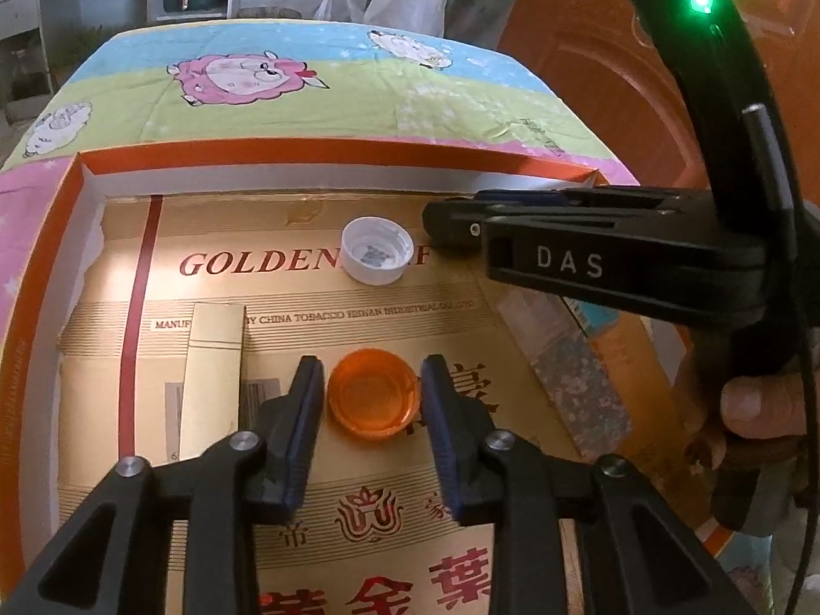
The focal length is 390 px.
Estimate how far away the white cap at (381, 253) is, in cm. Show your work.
Actual size ≈ 2.9 cm
Edge pixels: (342, 240), (408, 262)
Apparent size = √((408 − 342)² + (262 − 240)²) = 70 px
Depth = focal length × actual size / apparent size = 390 × 2.9 / 70 = 16.2 cm
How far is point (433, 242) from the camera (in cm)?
18.5
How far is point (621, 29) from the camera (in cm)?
49.4
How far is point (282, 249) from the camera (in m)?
0.16
